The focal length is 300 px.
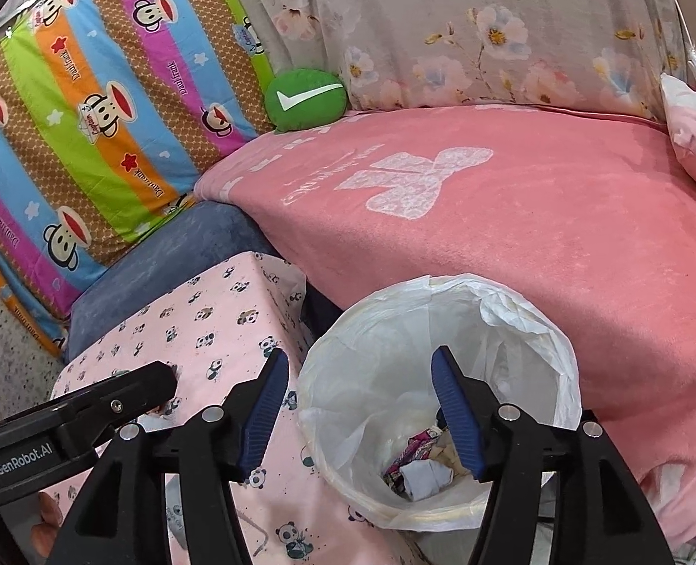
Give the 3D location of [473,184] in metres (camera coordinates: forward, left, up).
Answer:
(0.421, -0.193, 0.151)

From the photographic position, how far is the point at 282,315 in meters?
0.47

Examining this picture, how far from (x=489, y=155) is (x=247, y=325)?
50.4cm

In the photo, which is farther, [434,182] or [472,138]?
[472,138]

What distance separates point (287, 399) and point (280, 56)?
1.37 meters

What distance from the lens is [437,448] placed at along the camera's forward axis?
1.187 feet

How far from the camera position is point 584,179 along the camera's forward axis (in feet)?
1.12

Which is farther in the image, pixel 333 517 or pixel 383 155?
pixel 383 155

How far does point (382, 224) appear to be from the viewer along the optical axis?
41.3 cm

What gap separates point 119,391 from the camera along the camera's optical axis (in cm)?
8.7

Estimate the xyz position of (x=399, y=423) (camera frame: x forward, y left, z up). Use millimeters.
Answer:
(415, -75, -212)

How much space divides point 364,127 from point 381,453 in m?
0.89

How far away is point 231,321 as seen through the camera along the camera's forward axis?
42.1 centimetres

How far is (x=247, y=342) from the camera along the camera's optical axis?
14.82 inches

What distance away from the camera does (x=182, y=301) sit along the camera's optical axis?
0.51m

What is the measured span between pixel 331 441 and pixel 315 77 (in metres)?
1.32

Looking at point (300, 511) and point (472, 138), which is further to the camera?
point (472, 138)
